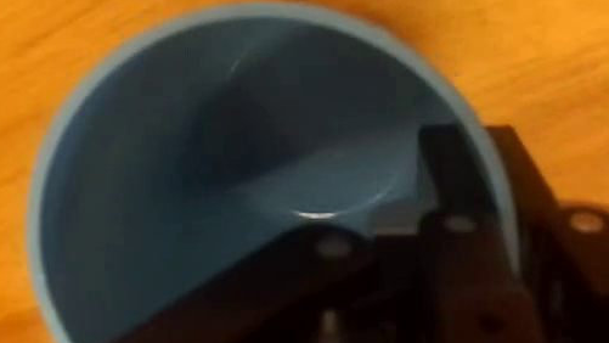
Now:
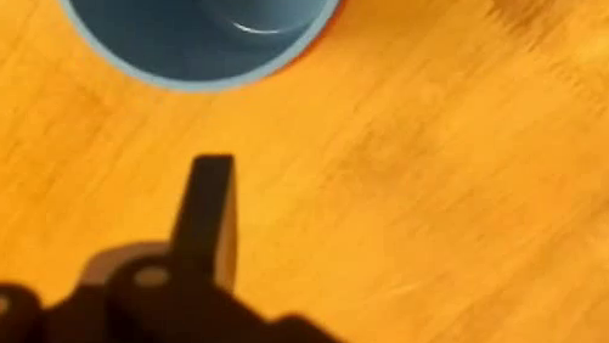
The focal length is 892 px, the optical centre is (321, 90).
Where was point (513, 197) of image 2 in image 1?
out of view
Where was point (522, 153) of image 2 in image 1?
out of view
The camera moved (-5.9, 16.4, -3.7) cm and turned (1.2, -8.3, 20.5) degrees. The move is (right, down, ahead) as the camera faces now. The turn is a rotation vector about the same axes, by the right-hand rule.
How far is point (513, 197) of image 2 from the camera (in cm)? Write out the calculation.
In image 1: out of view, so can't triangulate
Depth by eye ≈ 32.4 cm
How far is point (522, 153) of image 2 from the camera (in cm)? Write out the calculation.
In image 1: out of view, so can't triangulate
Depth by eye ≈ 31.9 cm
